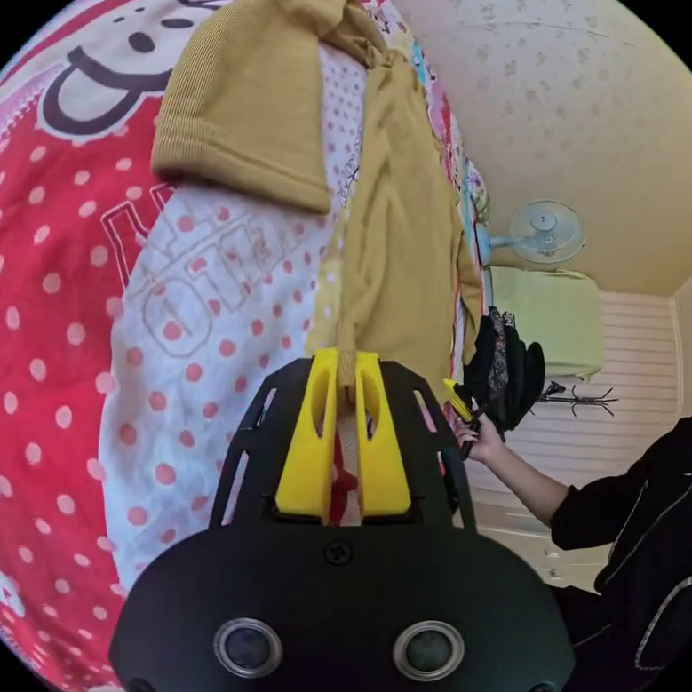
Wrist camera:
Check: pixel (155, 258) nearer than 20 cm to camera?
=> yes
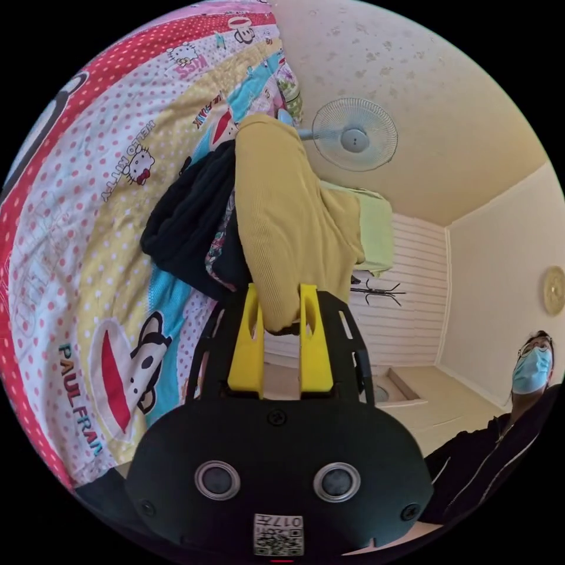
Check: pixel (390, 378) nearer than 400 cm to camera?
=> yes
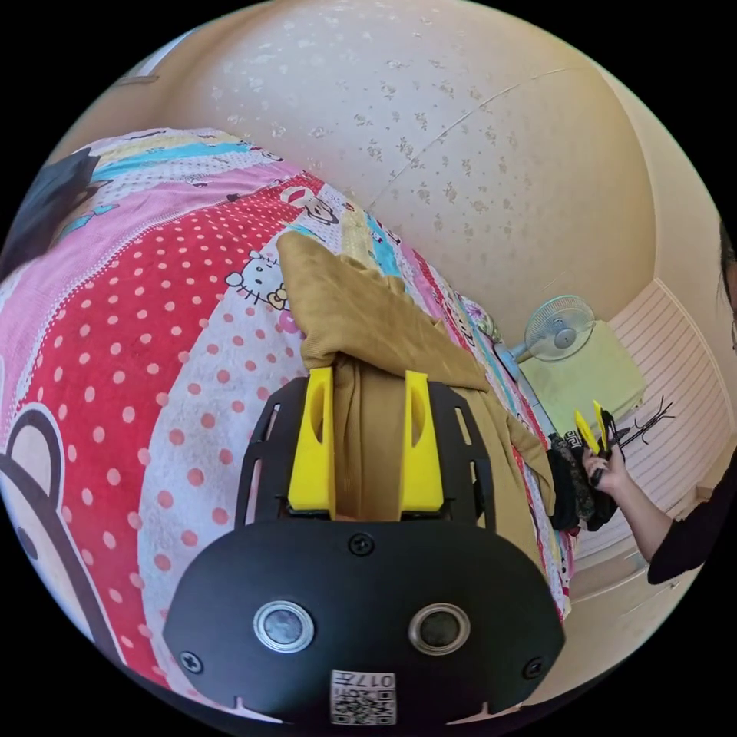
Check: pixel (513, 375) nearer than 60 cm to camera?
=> no
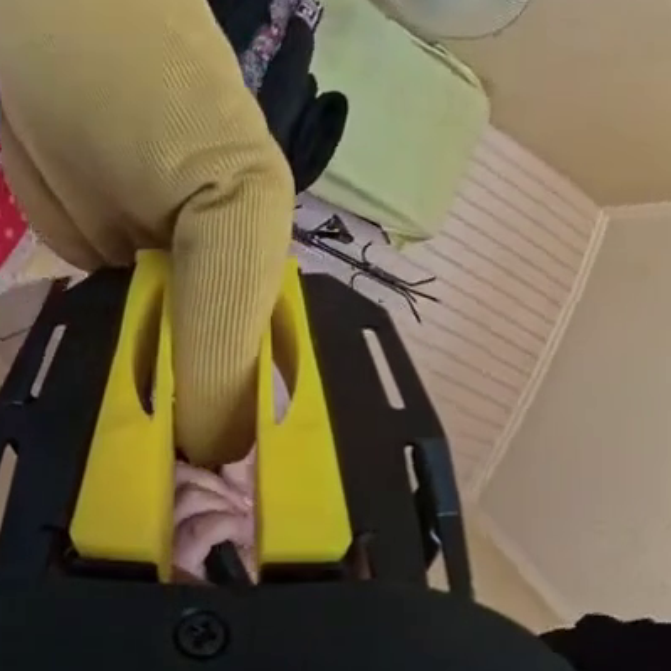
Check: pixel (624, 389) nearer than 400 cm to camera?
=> yes
